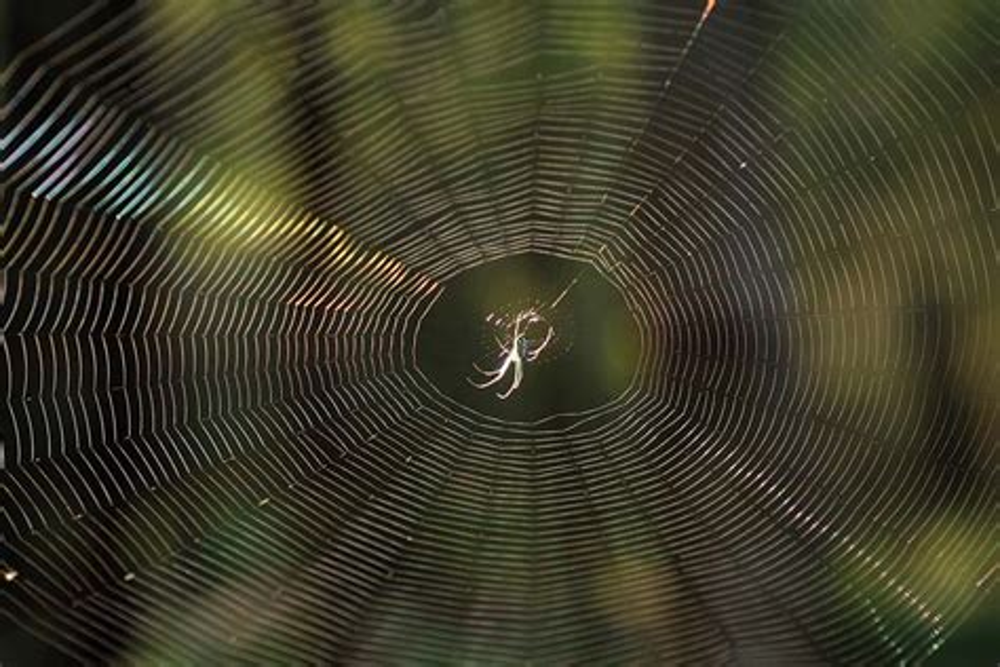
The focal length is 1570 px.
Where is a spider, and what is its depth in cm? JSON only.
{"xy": [515, 353], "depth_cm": 31.3}
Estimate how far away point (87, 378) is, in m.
0.29
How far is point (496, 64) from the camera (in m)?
0.27
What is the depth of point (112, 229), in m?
0.27
